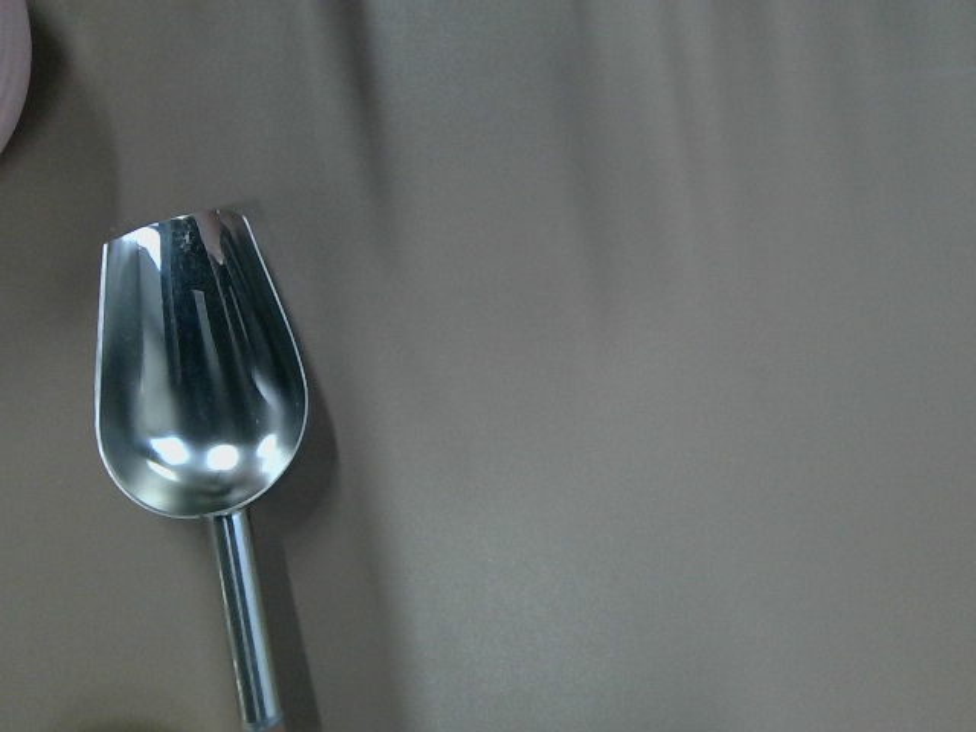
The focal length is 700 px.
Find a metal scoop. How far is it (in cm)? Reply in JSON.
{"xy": [199, 366], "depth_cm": 32.7}
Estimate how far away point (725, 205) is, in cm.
35.3
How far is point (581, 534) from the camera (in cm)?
36.1
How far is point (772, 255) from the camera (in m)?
0.355
